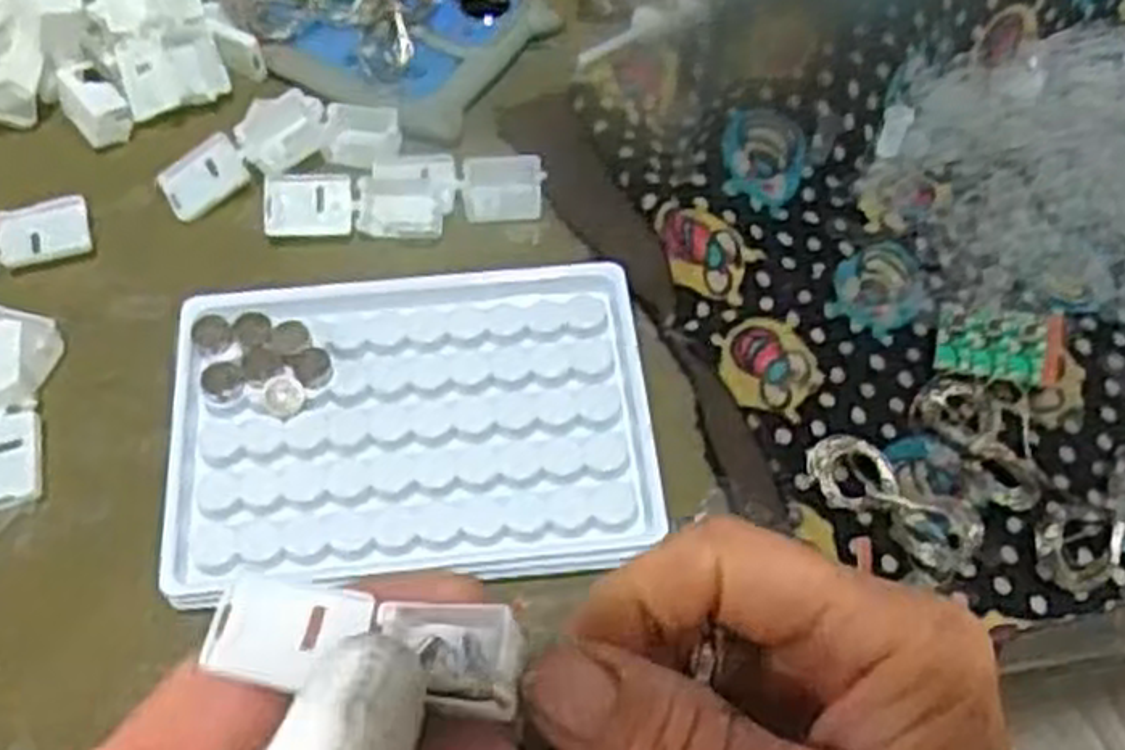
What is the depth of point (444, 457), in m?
0.329
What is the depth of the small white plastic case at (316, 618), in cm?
21.3
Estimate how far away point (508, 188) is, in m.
0.388
